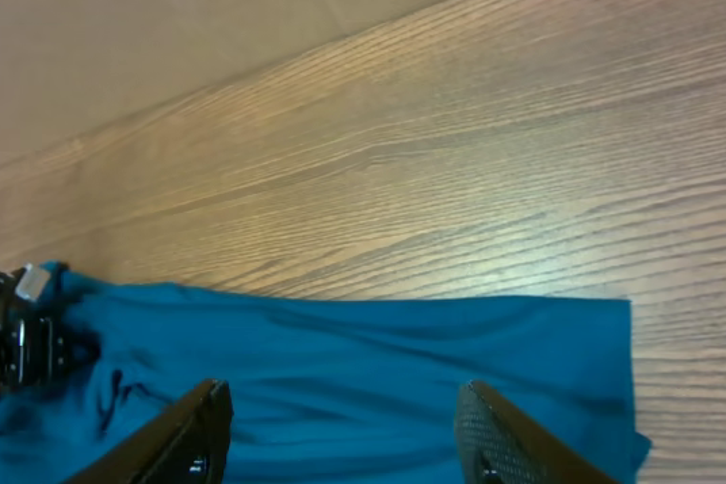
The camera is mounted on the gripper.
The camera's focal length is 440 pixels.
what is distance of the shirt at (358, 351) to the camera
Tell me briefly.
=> 0.390 m or so.
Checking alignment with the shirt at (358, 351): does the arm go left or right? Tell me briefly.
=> Right, no doubt.
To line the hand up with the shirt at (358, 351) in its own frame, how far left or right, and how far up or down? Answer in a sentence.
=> Move the gripper 0.013 m right and 0.181 m down.
